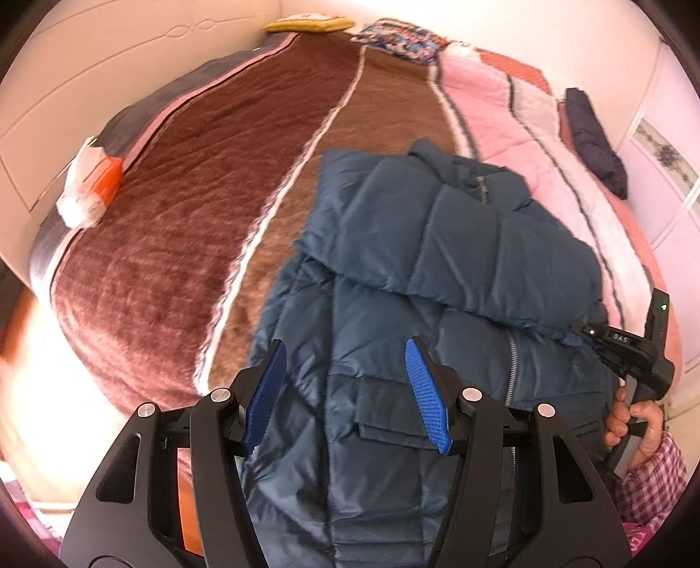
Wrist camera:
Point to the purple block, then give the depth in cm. I can't answer that: there isn't a purple block in the photo.
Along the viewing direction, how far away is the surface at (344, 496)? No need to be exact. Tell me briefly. The surface at (344, 496) sits 13 centimeters from the camera.
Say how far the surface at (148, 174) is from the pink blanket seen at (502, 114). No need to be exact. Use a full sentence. The segment joining the surface at (148, 174) and the pink blanket seen at (502, 114) has a length of 109 centimeters.
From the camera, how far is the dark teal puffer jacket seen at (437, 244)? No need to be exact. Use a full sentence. The dark teal puffer jacket seen at (437, 244) has a depth from the camera of 21 centimeters.
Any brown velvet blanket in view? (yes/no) yes
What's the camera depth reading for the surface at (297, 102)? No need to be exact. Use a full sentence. In camera coordinates, the surface at (297, 102) has a depth of 47 centimeters.
